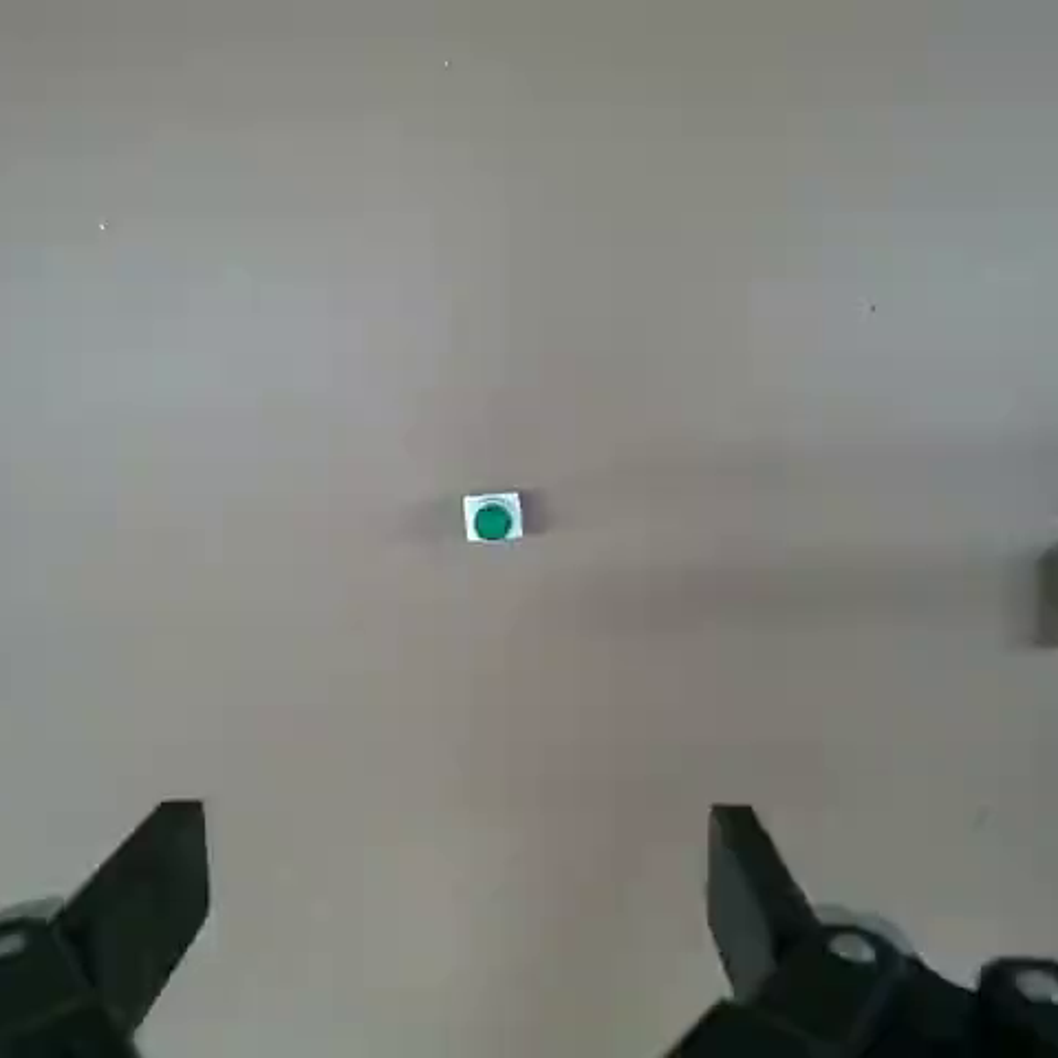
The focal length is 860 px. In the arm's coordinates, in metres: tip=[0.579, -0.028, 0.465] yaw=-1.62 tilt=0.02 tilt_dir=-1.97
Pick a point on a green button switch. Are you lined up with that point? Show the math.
Green button switch: at (490, 516)
Spot straight below the gripper: (492, 536)
Error right in the picture ≈ -0.002 m
Error up in the picture ≈ 0.012 m
Picture right, in the arm's axes = (cos(yaw), sin(yaw)) = (cos(-1.62), sin(-1.62)) = (-0.049, -0.999)
Picture up, in the arm's axes = (-sin(yaw), cos(yaw)) = (0.999, -0.049)
Move = error right × picture right + error up × picture up = -0.002 × (-0.049, -0.999) + 0.012 × (0.999, -0.049) = (0.012, 0.001) m
Target = tip + move = (0.579, -0.028) + (0.012, 0.001) = (0.591, -0.027) m
Length of the move = √(0.012² + 0.001²) = 0.012 m
Lined up (within 0.02 m)? 0.012 < 0.02, so yes
